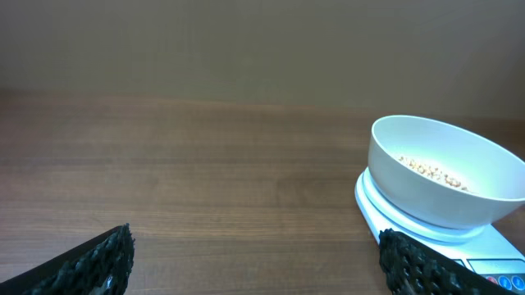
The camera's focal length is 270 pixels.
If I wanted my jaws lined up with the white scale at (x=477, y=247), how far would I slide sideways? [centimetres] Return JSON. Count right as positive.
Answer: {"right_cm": 23.3}
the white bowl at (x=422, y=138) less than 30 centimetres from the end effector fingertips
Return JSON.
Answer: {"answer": false}
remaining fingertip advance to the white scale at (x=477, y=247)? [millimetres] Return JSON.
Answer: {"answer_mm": 140}
